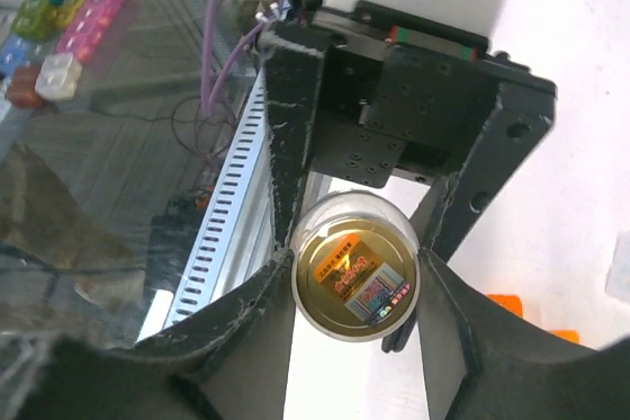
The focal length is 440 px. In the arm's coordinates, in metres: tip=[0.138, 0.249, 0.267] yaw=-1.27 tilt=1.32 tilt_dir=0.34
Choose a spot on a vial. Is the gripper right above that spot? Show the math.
Vial: at (356, 271)
Going straight down, the gripper lands at: (357, 258)
Error right in the picture ≈ 0.002 m
Error up in the picture ≈ -0.008 m
Picture right, in the arm's axes = (cos(yaw), sin(yaw)) = (cos(-1.27), sin(-1.27)) = (0.296, -0.955)
Picture up, in the arm's axes = (-sin(yaw), cos(yaw)) = (0.955, 0.296)
Move = error right · picture right + error up · picture up = 0.002 · (0.296, -0.955) + (-0.008) · (0.955, 0.296) = (-0.007, -0.004) m
Goal = tip + move = (0.138, 0.249) + (-0.007, -0.004) = (0.131, 0.245) m
Length of the move = √((-0.007)² + (-0.004)²) = 0.008 m
Lined up (within 0.02 m)? 0.008 < 0.02, so yes
